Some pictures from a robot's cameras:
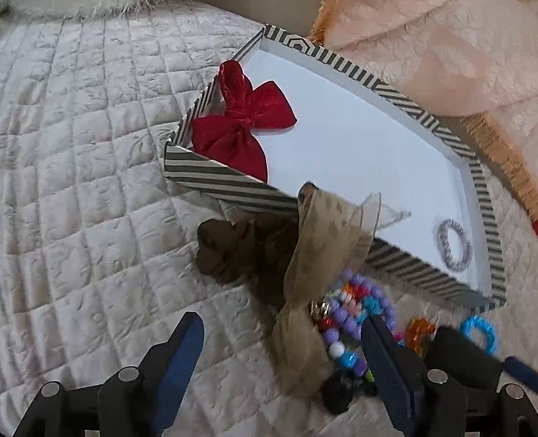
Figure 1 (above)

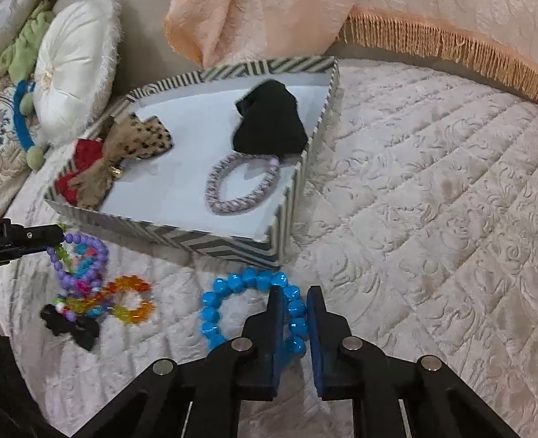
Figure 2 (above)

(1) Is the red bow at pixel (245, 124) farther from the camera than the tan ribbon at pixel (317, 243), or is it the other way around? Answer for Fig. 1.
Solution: The red bow.
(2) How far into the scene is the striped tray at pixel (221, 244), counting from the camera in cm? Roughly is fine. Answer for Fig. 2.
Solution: 13 centimetres.
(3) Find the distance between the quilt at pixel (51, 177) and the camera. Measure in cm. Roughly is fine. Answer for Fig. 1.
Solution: 16 centimetres.
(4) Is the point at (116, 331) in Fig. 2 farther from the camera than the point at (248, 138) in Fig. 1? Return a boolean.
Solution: False
